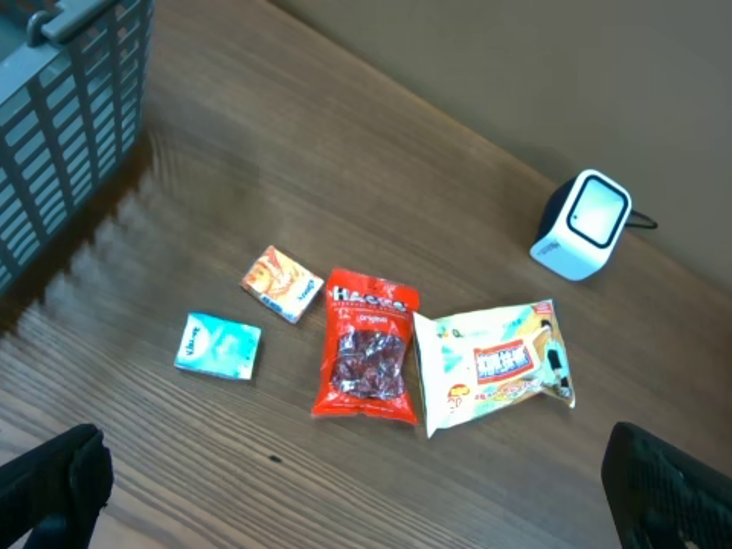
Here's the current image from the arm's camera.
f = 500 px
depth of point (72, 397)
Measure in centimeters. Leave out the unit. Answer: 45.1
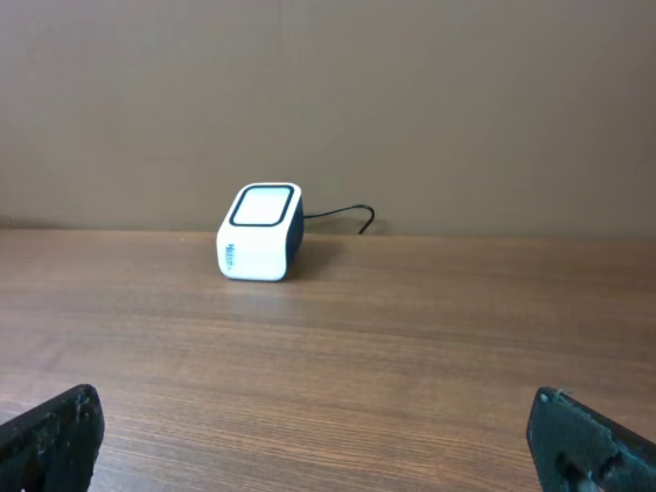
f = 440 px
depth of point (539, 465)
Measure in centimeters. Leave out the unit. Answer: 9.2
